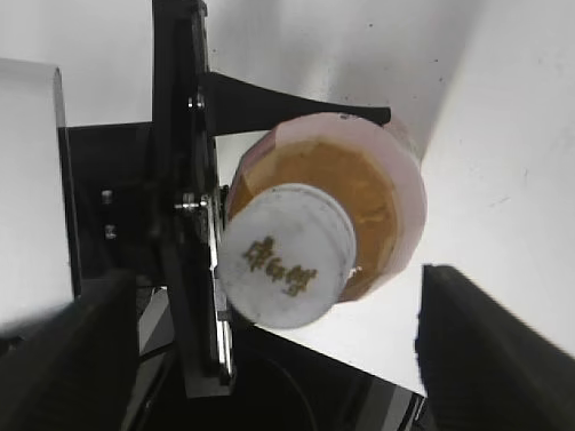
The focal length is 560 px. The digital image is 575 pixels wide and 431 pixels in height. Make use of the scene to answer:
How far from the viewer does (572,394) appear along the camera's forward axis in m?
0.07

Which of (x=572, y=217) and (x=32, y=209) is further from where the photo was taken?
(x=572, y=217)

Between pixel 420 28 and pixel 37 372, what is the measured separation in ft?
0.92

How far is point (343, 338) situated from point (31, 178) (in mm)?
253

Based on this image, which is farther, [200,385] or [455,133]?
[455,133]

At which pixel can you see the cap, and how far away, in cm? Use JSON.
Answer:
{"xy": [284, 256], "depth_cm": 11.2}

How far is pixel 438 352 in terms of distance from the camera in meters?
0.11

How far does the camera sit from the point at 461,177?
31.7 centimetres

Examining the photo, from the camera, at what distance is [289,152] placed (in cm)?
15.4

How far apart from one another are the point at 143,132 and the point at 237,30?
6.19 inches

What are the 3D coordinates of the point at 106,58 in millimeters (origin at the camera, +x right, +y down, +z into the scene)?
(-114, -99, 353)

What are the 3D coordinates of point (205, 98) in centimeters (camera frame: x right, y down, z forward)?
(-2.9, -4.1, 19.6)

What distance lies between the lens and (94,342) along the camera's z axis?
0.10 m

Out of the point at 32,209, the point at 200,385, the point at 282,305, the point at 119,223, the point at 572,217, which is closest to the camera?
the point at 282,305

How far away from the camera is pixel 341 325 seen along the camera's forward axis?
35.2cm

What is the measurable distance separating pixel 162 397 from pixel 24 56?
42.9 cm

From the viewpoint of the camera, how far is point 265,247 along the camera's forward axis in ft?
0.37

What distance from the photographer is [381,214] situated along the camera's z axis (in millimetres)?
144
